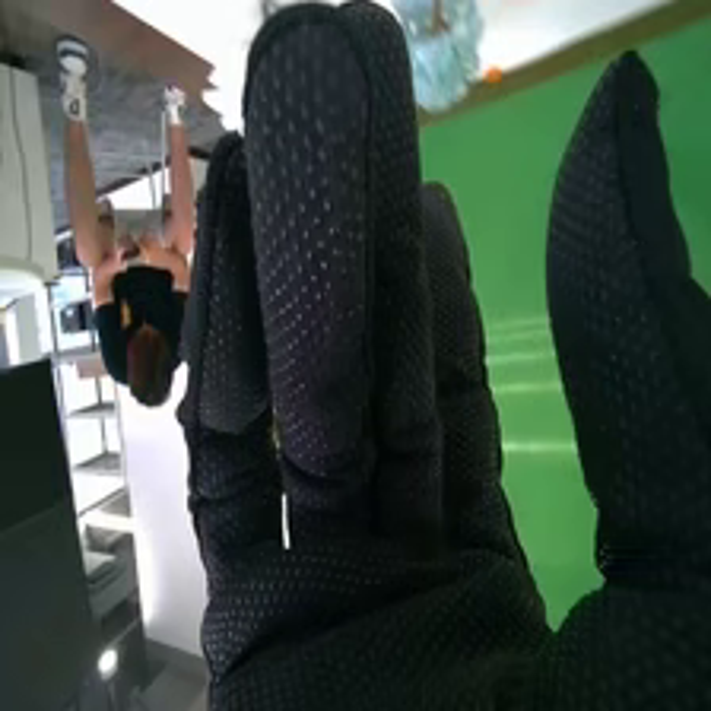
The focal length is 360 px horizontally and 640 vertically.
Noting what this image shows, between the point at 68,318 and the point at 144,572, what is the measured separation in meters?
2.35

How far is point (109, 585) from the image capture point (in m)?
4.06

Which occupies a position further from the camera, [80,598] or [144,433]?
[144,433]

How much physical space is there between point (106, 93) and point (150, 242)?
0.79m

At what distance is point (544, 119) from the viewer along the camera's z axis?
102.6cm

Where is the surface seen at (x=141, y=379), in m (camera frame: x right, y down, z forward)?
(-1.199, 0.081, 1.962)

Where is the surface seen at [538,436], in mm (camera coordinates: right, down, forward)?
(556, 146, 1110)

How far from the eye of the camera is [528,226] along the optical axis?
1.07m

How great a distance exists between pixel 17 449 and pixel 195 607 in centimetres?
307.5

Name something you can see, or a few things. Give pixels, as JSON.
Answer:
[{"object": "pale blue flower", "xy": [442, 49]}]

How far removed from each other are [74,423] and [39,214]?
10.668 ft

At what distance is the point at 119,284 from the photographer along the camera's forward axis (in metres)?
1.96

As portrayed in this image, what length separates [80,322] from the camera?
174.71 inches

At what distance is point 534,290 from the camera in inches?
42.33

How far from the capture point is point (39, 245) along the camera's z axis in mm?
1775

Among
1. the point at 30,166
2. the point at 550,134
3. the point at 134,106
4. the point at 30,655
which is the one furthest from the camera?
the point at 134,106

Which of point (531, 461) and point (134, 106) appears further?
point (134, 106)

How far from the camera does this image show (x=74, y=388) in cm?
437.1
